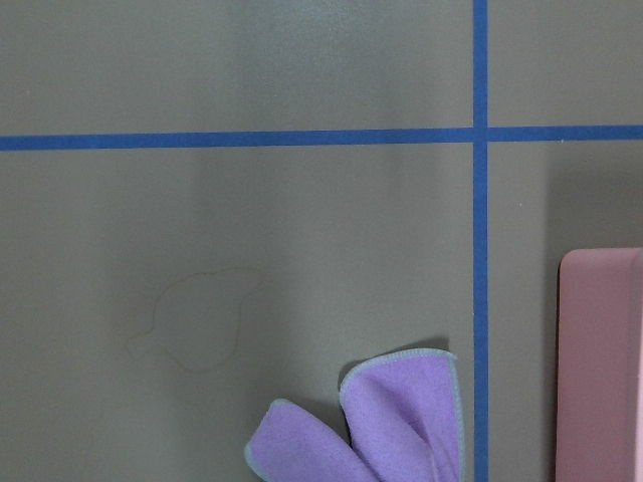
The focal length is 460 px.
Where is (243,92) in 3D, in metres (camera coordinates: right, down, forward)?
(-0.054, -0.101, 0.319)

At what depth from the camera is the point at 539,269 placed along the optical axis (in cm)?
32.3

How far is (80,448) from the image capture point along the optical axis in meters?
0.330

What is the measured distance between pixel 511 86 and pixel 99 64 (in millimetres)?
283

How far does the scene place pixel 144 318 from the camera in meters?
0.326

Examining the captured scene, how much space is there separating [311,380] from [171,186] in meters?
0.168

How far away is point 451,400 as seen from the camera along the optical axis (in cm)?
32.2

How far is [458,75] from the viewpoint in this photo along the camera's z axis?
12.51 inches

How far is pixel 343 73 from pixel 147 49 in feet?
0.444

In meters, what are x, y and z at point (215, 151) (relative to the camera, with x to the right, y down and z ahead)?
(-0.074, -0.061, 0.321)

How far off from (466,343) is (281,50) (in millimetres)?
240

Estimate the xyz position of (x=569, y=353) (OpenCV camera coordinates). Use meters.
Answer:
(0.161, 0.075, 0.304)

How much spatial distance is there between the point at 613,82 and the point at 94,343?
0.403m

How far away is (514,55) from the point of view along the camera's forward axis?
31.7 cm

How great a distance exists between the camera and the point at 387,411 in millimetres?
306

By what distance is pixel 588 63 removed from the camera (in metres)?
0.317

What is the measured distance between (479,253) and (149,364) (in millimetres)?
244

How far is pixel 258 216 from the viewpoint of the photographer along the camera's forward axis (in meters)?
0.323
